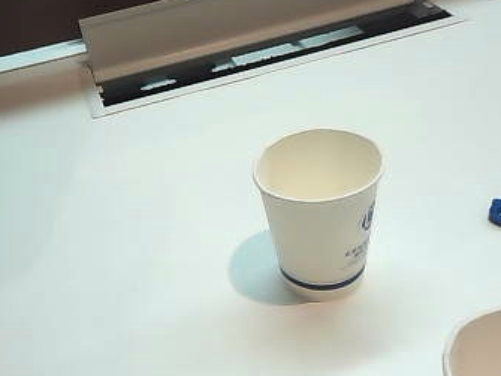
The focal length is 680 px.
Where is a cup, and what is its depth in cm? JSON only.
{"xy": [317, 174], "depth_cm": 41.8}
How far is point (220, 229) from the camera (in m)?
0.480
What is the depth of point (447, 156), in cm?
51.3
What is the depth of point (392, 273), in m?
0.423
